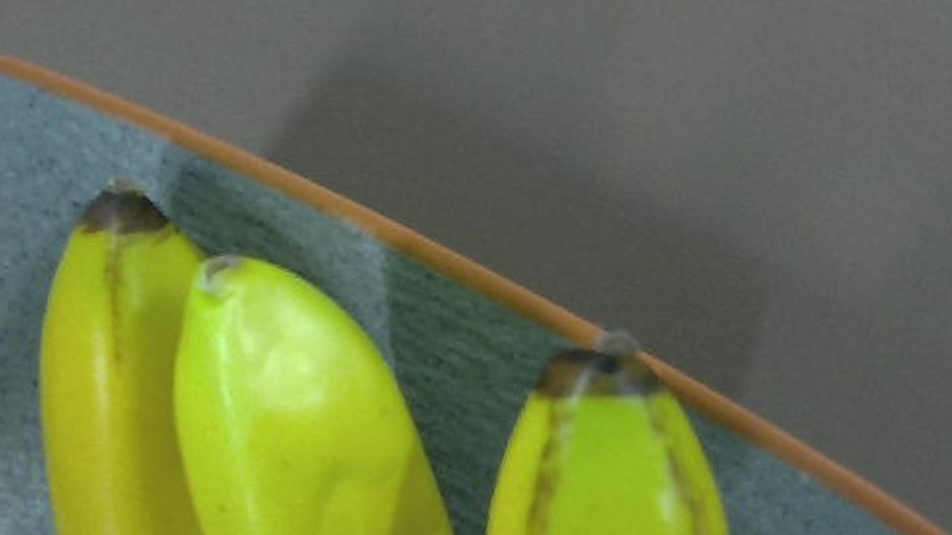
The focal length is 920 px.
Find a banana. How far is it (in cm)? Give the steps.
Location: (320, 512)
Edge pixels: (193, 494), (412, 420)
Size in pixels = √((412 - 193)² + (494 - 420)²) = 231 px
Actual size ≈ 3.2 cm
Distance = focal length × actual size / size in pixels = 920 × 3.2 / 231 = 12.7 cm
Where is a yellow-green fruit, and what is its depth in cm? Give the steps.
Location: (605, 532)
Edge pixels: (494, 495), (717, 495)
Size in pixels = 717 - 494 = 223 px
Actual size ≈ 3.1 cm
Distance = focal length × actual size / size in pixels = 920 × 3.1 / 223 = 12.8 cm
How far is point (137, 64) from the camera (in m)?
0.230
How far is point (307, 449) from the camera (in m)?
0.126
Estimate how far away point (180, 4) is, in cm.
23.0
